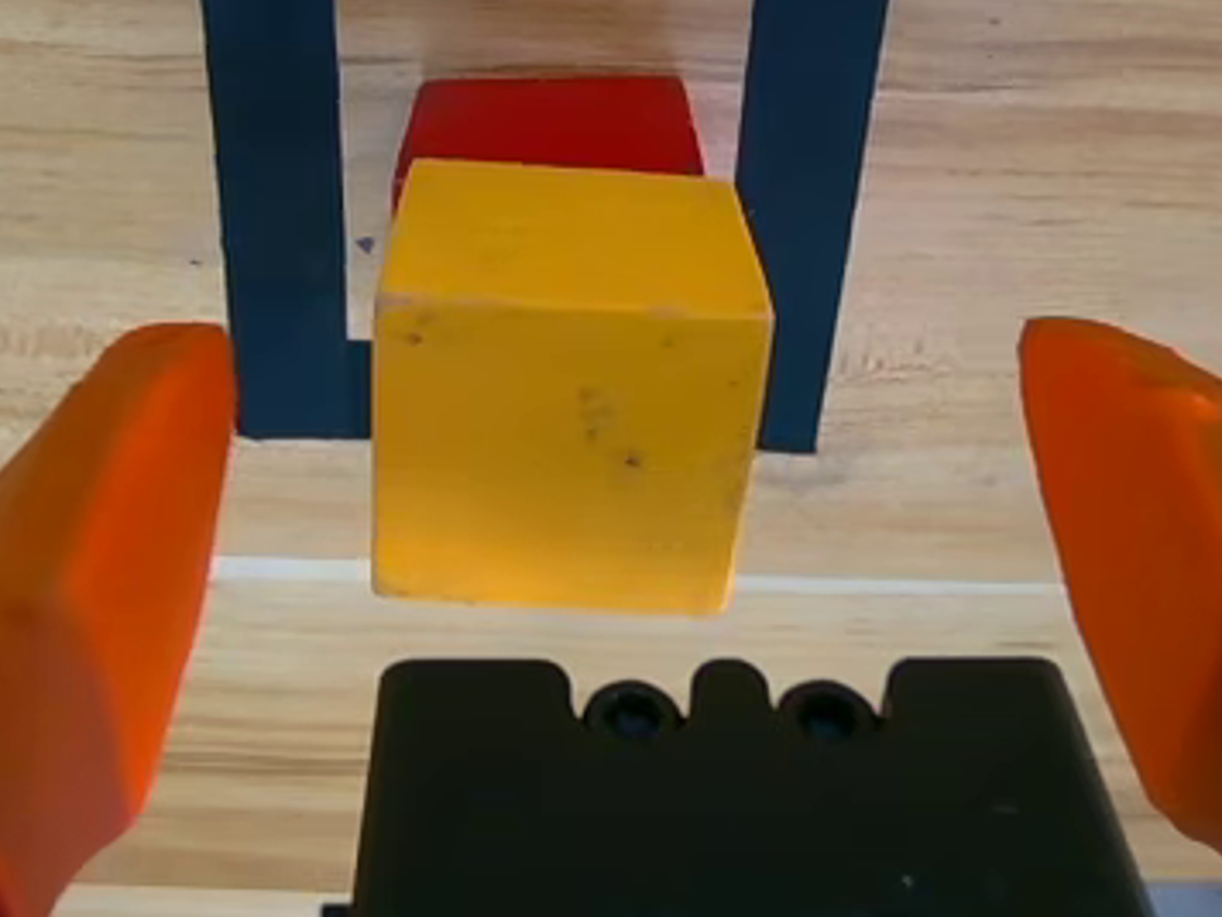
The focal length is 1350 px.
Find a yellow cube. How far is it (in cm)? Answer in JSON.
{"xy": [571, 331], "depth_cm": 13.5}
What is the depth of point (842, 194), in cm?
21.4
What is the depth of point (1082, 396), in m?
0.132
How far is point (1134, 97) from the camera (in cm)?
20.6
